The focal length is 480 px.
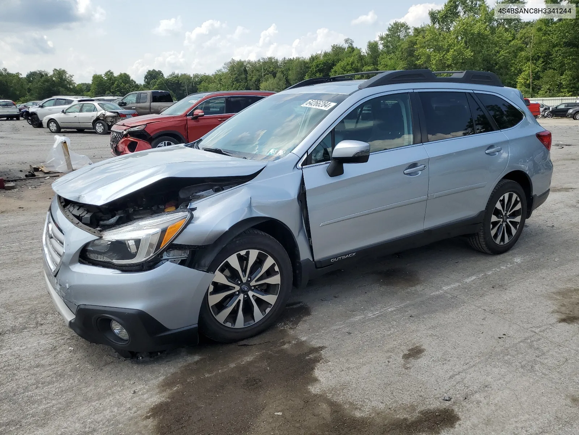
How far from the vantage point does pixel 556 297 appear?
13.6ft

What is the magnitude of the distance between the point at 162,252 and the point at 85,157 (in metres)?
9.08

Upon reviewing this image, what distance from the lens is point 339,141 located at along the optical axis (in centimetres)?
384

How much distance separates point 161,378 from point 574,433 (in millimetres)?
2363

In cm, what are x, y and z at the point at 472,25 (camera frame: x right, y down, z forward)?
(2571, -2698, 6750)

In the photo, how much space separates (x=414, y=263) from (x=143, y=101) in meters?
21.5

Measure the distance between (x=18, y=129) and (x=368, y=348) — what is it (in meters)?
30.0

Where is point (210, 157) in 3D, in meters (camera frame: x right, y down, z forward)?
(-0.64, -0.48, 3.86)

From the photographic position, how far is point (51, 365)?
3209 millimetres

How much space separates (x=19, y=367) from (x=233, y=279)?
1525 mm

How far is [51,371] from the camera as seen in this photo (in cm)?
314

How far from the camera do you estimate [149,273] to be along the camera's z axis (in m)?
2.90

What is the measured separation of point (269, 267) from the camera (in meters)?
3.43

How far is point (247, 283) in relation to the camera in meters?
3.34

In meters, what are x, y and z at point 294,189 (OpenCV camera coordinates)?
(0.04, -0.21, 3.56)

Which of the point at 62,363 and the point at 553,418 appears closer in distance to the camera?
the point at 553,418

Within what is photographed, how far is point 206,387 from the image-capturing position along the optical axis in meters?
2.94

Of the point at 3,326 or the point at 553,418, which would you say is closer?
the point at 553,418

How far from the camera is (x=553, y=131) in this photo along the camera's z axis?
23.7 metres

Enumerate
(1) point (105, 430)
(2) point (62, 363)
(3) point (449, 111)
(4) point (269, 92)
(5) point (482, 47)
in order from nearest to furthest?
(1) point (105, 430) → (2) point (62, 363) → (3) point (449, 111) → (4) point (269, 92) → (5) point (482, 47)

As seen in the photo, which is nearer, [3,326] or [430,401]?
[430,401]

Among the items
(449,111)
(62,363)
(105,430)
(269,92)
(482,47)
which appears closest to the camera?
(105,430)

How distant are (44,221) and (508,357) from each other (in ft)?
20.7
